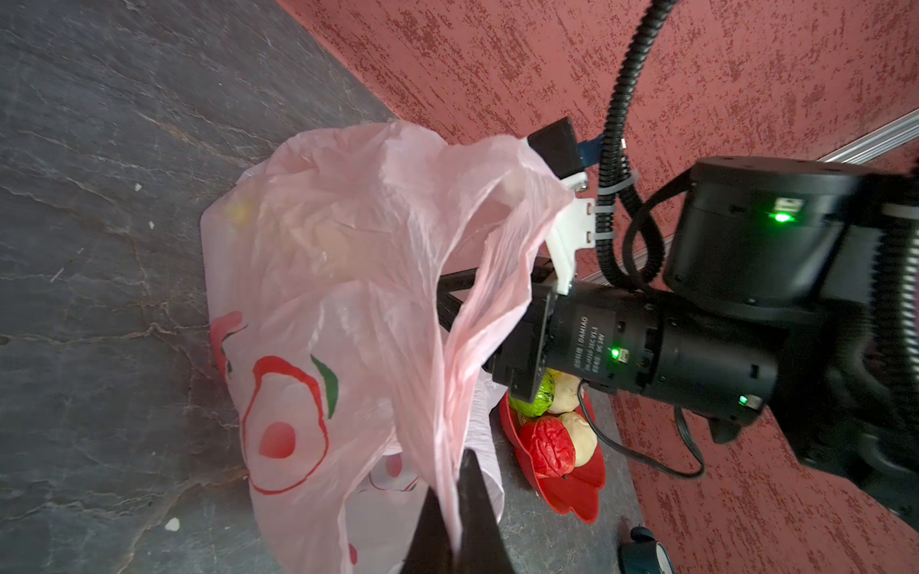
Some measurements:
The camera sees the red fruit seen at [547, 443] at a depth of 403 mm.
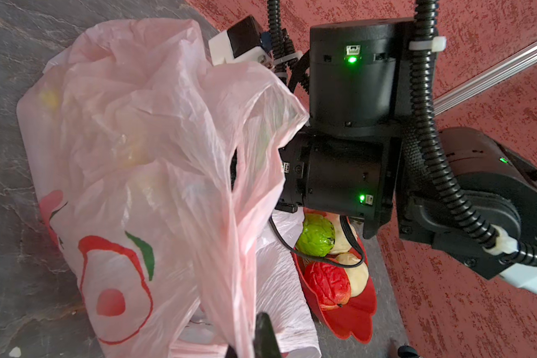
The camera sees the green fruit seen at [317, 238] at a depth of 447 mm.
